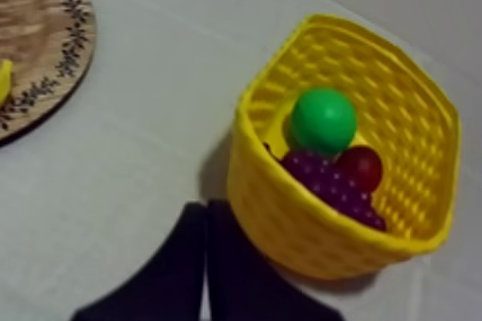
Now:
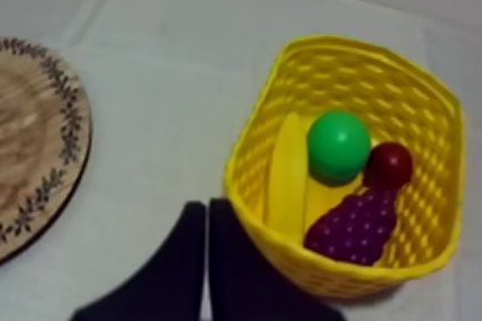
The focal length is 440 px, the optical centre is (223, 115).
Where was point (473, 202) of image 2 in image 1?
hidden
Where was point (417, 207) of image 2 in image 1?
[401, 205]
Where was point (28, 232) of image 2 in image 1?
[4, 130]
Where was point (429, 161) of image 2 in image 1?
[418, 166]
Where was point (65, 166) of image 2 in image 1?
[60, 77]
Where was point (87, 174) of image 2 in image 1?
[79, 91]
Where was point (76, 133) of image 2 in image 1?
[77, 51]
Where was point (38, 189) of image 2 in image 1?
[25, 93]
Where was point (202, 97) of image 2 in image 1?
[207, 56]
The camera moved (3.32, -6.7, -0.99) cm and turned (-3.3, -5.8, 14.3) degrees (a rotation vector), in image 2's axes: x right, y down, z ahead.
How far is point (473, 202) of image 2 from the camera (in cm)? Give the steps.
Match in image 1: hidden, so can't triangulate
Depth by eye ~ 40.5 cm
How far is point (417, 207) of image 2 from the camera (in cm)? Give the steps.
Match in image 1: (401, 205)
Lens distortion: too large to triangulate
Depth by eye ~ 35.1 cm
